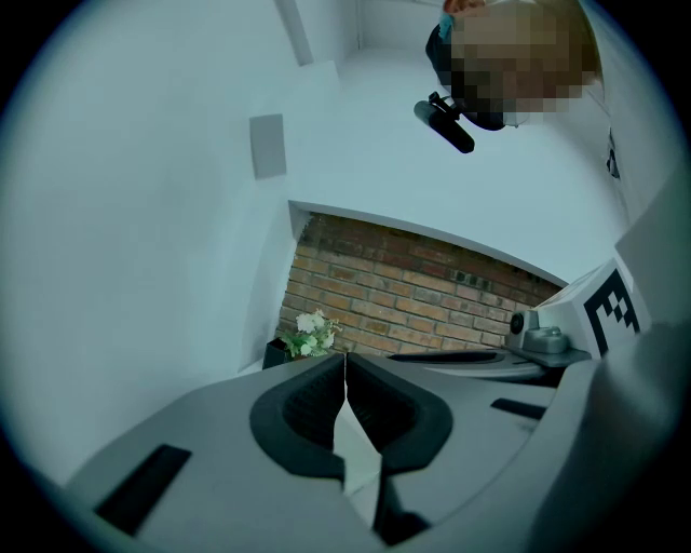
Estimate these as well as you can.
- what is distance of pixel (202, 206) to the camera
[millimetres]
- about 391 mm
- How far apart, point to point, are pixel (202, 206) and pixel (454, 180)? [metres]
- about 0.866 m
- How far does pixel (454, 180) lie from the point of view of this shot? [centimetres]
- about 49.4 cm
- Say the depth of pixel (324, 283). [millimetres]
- about 715 mm
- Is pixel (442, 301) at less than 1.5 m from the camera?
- yes
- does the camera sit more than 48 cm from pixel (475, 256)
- yes
